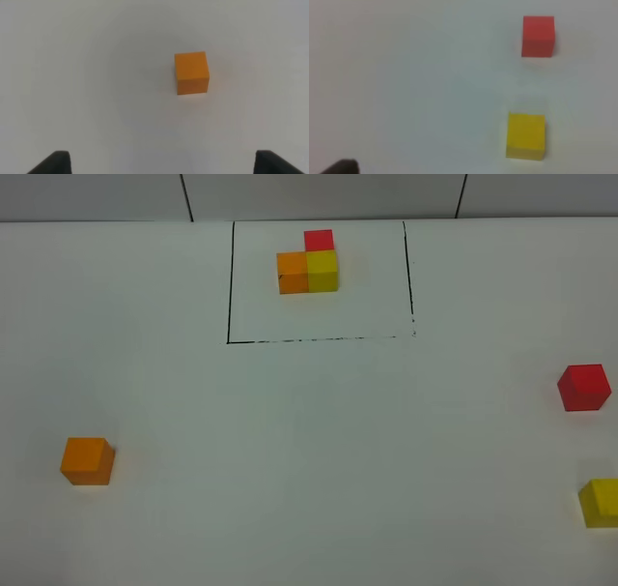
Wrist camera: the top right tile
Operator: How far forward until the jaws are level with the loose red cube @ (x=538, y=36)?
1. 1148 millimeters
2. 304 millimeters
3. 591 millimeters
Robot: 2. 304 millimeters
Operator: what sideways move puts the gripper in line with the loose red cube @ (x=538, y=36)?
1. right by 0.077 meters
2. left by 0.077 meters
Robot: 1. right by 0.077 meters
